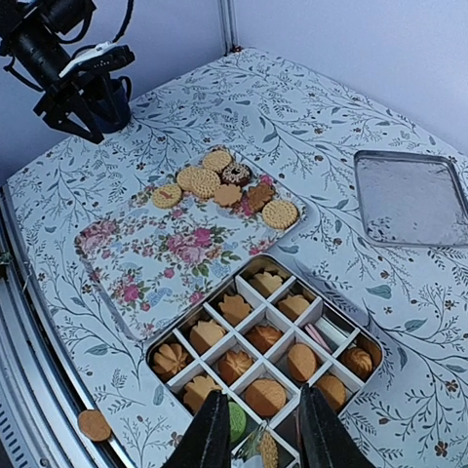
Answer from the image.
### Looking at the round golden cookie located at column 281, row 214, how wide is it in cm? Return JSON.
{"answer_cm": 4.8}

### Say the depth of the floral tray located at column 153, row 260. (in cm) Return JSON.
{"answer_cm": 43.2}

### How much distance separates the camera from the round golden cookie located at column 281, row 214 in cm? Return JSON.
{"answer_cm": 45.3}

